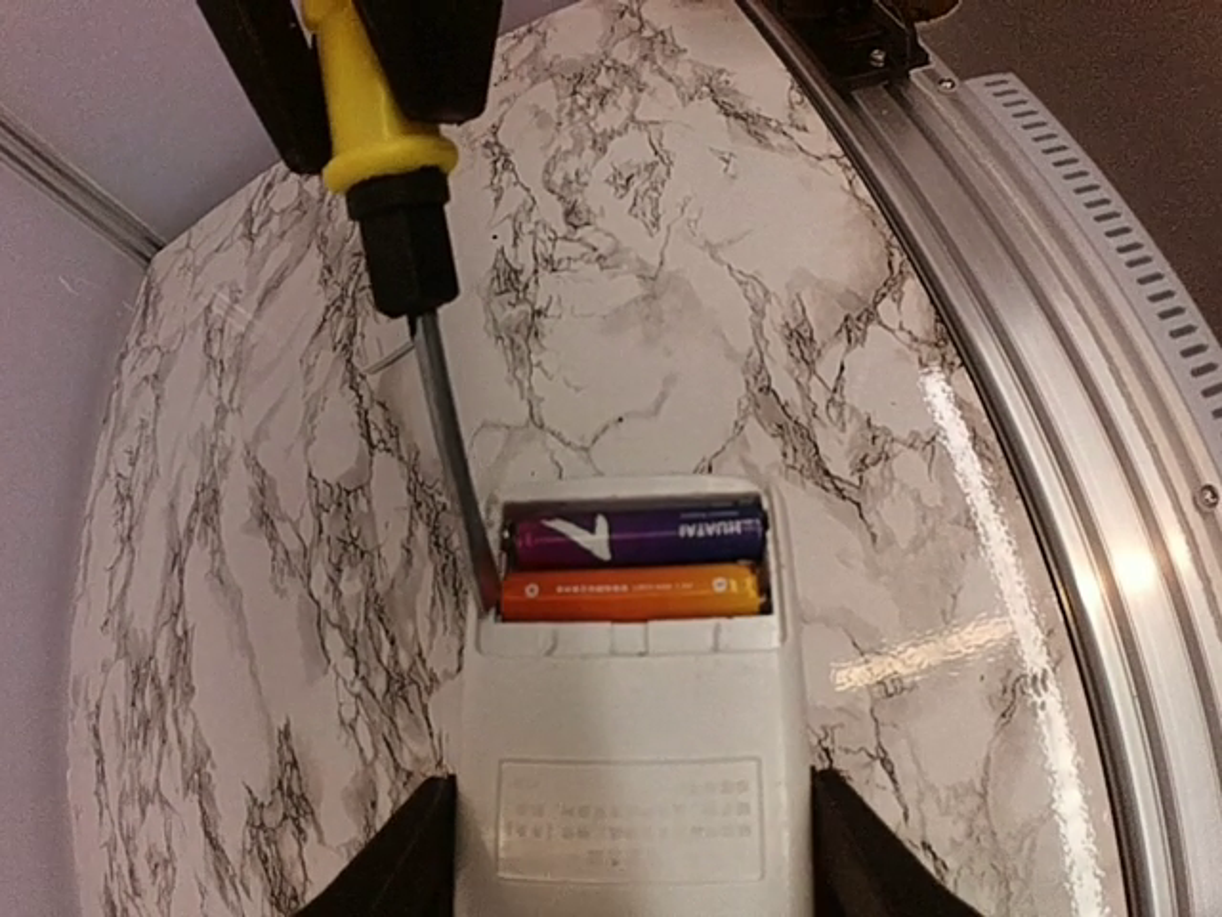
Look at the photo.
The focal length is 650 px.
1. I'd like the distance from the camera to the purple battery at (722, 533).
a. 17 inches b. 2 inches c. 4 inches d. 8 inches
c. 4 inches
2. How far is the orange battery at (711, 591) from me, looking through this camera?
a. 2 inches b. 3 inches c. 4 inches
c. 4 inches
